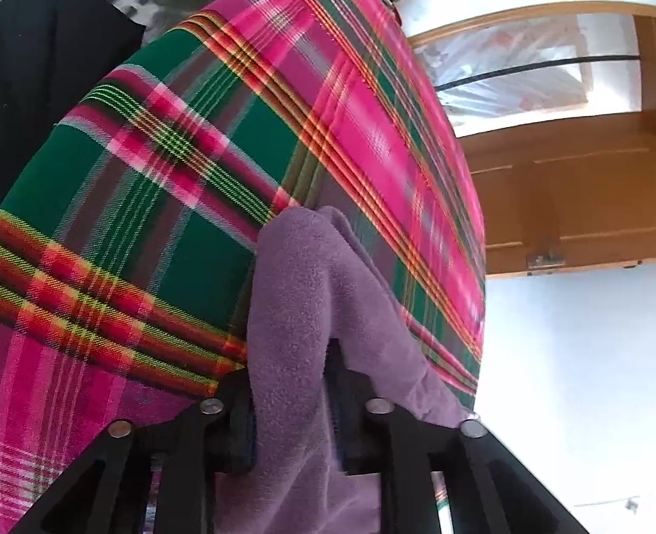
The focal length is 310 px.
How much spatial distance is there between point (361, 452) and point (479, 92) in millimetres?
1963

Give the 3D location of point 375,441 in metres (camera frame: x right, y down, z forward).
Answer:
(0.014, 0.048, 0.075)

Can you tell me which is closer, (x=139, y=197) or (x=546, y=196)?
(x=139, y=197)

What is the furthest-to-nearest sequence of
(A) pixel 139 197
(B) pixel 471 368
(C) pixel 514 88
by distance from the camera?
(C) pixel 514 88 → (B) pixel 471 368 → (A) pixel 139 197

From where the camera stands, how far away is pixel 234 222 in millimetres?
127

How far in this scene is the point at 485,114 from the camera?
1567 mm

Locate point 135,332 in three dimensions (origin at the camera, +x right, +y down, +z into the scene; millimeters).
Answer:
(-65, 22, 89)

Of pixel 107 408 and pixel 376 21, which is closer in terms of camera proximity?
pixel 107 408

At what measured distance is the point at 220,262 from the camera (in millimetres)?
120

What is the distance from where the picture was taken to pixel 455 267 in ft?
1.428

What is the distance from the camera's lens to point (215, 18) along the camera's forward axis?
0.387 feet

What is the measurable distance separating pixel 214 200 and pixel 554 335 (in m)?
1.530

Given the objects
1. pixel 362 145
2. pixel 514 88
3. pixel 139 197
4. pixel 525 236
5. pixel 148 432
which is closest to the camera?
pixel 148 432

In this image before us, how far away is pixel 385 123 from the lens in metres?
0.271

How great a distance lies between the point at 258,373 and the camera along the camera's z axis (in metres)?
0.093

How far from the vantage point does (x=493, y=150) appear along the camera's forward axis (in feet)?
5.050

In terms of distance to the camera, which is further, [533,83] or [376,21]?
[533,83]

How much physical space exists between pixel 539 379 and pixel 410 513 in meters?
1.487

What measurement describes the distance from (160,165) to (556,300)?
5.227 ft

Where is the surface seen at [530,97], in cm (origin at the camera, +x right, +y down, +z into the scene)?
(123.2, -99.3, 132.9)

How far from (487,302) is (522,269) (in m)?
0.323

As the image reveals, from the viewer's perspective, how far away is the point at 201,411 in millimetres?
76

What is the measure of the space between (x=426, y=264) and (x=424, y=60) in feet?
5.209
